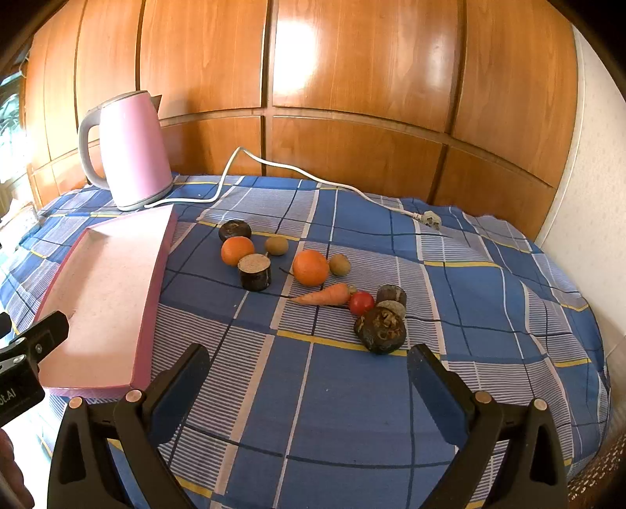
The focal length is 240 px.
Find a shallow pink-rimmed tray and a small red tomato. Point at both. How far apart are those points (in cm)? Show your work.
Shallow pink-rimmed tray: at (156, 269), depth ≈ 21.8 cm
Small red tomato: at (361, 302), depth ≈ 22.8 cm
Gap across the image ≈ 21.4 cm
Depth gap = 22.8 - 21.8 = 1.0 cm
Total distance = sqrt(gap across the image^2 + depth gap^2) = sqrt(21.4^2 + 1.0^2) = 21.4 cm
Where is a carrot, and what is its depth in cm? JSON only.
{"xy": [327, 295], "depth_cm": 23.9}
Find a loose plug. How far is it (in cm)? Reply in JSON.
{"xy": [429, 219], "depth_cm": 37.7}
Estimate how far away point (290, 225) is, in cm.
35.4
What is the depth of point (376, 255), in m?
0.315
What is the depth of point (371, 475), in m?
0.118
